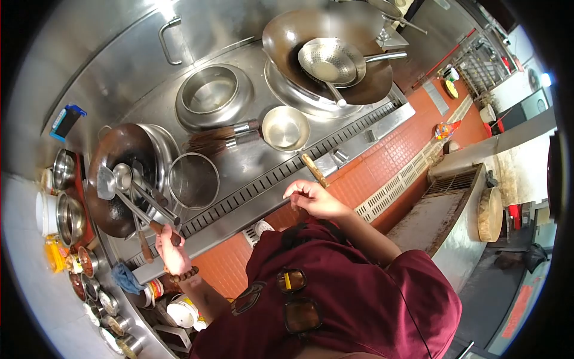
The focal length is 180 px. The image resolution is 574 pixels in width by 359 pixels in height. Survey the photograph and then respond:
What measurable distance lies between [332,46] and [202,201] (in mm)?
953

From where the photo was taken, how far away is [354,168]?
4.974 feet

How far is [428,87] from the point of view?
1923 mm

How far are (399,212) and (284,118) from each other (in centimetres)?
143.9

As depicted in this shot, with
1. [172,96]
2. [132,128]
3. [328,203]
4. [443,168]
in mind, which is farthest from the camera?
[443,168]

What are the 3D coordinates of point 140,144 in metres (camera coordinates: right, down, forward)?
(-0.636, -0.146, 0.642)

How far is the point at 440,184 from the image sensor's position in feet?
4.277

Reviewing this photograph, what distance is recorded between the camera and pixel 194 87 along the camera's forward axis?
0.707 metres

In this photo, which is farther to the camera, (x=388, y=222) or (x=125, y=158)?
(x=388, y=222)

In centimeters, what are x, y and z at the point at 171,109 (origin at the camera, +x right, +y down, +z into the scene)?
(-53.1, -32.7, 73.1)

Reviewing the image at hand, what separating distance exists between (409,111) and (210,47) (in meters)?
1.177

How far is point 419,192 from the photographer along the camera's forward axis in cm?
149.0

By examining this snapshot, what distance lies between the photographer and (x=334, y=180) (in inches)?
57.99

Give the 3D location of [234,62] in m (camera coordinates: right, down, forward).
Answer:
(-0.236, -0.581, 0.782)

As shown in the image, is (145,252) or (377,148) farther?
(377,148)

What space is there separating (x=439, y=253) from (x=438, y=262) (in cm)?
6.0

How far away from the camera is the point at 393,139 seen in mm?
1640

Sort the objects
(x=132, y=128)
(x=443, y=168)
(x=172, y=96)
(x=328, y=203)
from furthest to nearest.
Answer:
(x=443, y=168), (x=172, y=96), (x=132, y=128), (x=328, y=203)

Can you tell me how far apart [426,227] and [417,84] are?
158.9 cm

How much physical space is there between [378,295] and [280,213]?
51.35 inches

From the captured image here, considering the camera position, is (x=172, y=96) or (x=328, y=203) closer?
(x=328, y=203)

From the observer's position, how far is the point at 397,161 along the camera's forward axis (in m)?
1.618

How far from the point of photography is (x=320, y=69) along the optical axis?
76.7cm
